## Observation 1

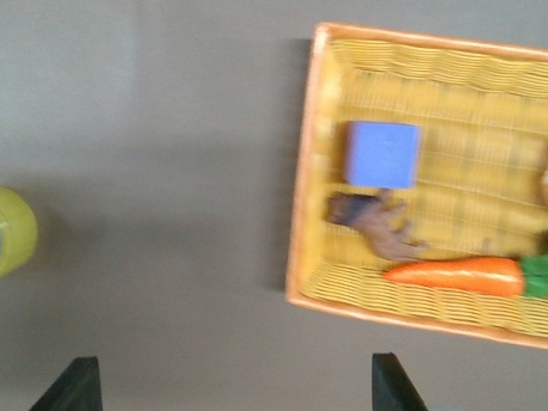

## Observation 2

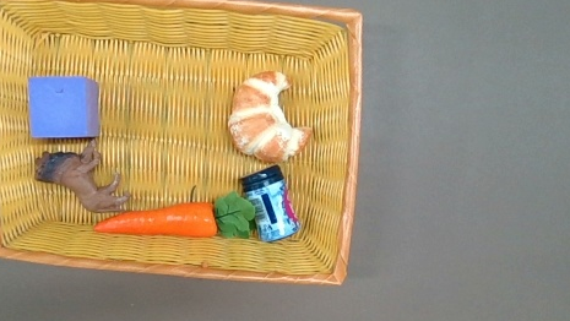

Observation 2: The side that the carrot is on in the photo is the left.
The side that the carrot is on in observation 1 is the right.
